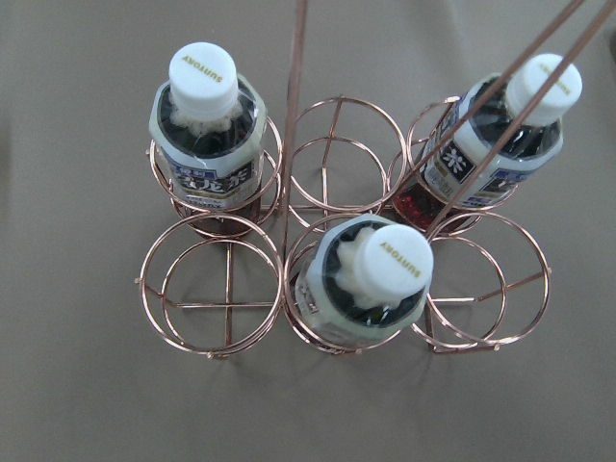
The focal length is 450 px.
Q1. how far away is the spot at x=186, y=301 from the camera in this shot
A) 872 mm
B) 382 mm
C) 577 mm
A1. B

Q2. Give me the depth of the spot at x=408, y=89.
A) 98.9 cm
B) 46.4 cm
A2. B

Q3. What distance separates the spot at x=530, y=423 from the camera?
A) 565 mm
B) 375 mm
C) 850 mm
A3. B

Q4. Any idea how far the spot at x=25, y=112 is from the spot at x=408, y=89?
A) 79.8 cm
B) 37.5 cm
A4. B

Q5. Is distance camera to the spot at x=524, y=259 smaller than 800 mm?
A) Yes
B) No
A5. A

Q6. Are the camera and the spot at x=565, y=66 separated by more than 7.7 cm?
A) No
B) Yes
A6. B

